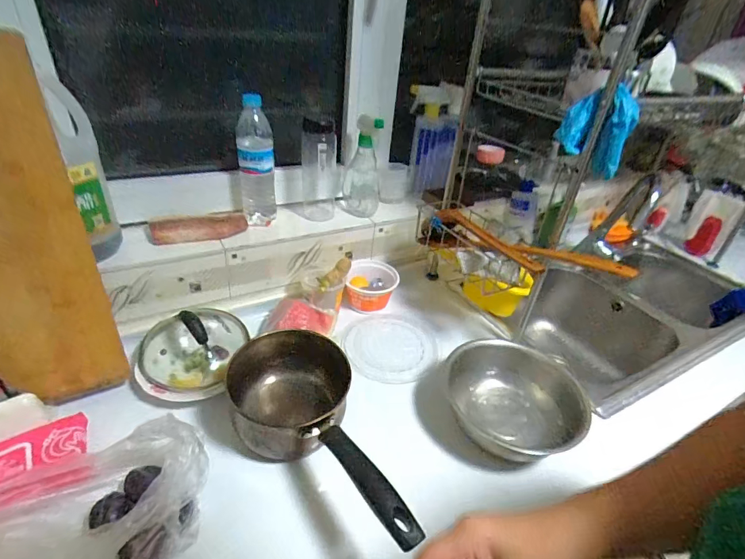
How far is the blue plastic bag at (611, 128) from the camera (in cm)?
54.4
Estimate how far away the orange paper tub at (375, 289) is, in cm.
84.6
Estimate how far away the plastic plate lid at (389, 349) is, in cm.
75.4
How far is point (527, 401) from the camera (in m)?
0.596
